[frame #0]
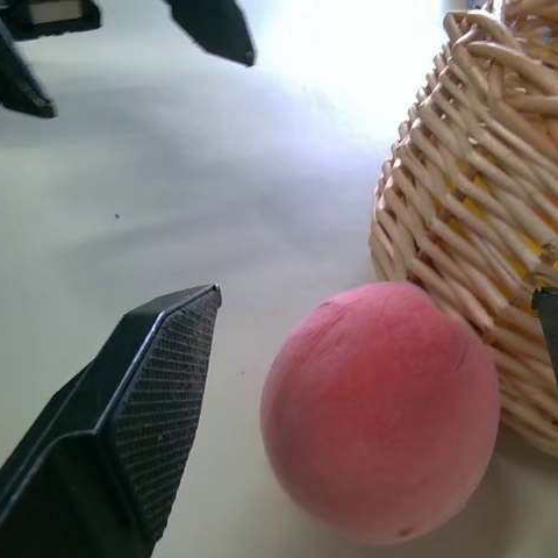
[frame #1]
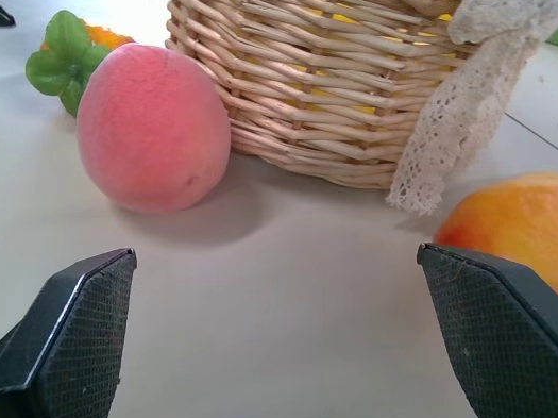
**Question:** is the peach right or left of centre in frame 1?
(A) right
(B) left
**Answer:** (B) left

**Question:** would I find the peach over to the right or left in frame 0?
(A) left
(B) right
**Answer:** (B) right

